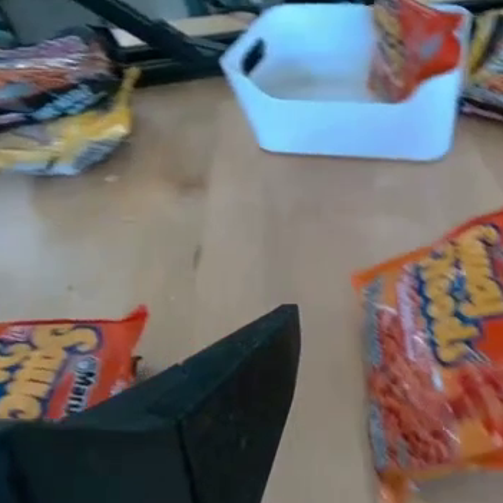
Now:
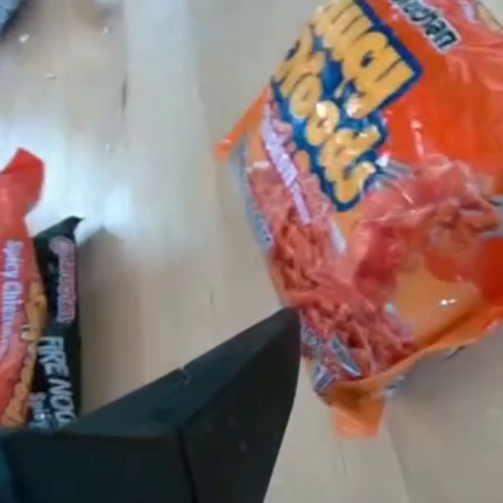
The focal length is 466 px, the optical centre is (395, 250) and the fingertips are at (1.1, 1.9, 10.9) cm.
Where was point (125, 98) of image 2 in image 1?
[197, 262]
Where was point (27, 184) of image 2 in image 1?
[135, 330]
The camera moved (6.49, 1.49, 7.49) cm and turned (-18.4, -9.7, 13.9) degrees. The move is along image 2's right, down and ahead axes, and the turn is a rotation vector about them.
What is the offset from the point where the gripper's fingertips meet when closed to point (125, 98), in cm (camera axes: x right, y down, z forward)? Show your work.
In image 1: (197, 262)
Lens distortion: small
Corrected for the turn = (197, 262) rotated by (18.4, 9.7, -13.9) degrees = (271, 151)
Shift in x = 271 - 125 = 146 px
Pixels from centre = 271 - 395 = -124 px
Depth = (focal length · move right - pixels from centre · move ahead) / shift = (466 · 6.49 - (-124) · 7.49) / 146 = (3024.34 - (-928.76)) / 146 = 3953.1 / 146 = 27.1 cm
Right of the camera ≈ -15.9 cm
Down from the camera ≈ -8.9 cm
Offset = (right, down, depth) - fingertips = (-15.9, -8.9, 27.1) - (1.1, 1.9, 10.9) = (-17.0, -10.8, 16.2) cm
Between the fingers? no
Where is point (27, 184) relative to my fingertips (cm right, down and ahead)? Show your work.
In image 1: (135, 330)
Lens distortion: small
Corrected for the turn = (135, 330) rotated by (18.4, 9.7, -13.9) degrees = (241, 226)
Shift in x = 241 - 27 = 214 px
Pixels from centre = 241 - 395 = -154 px
Depth = (focal length · move right - pixels from centre · move ahead) / shift = (466 · 6.49 - (-154) · 7.49) / 214 = (3024.34 - (-1153.46)) / 214 = 4177.8 / 214 = 19.5 cm
Right of the camera ≈ -15.6 cm
Down from the camera ≈ -2.8 cm
Offset = (right, down, depth) - fingertips = (-15.6, -2.8, 19.5) - (1.1, 1.9, 10.9) = (-16.7, -4.7, 8.6) cm
Between the fingers? no
